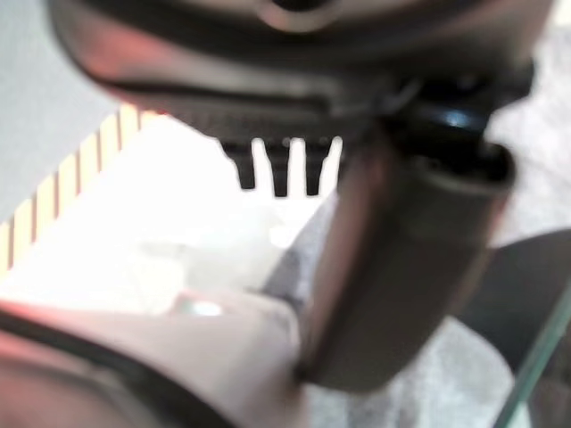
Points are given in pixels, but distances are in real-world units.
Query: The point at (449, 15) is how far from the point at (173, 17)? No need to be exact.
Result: 4 centimeters
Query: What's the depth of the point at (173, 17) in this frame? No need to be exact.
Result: 4 centimeters
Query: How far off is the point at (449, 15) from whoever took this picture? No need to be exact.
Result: 4 centimeters
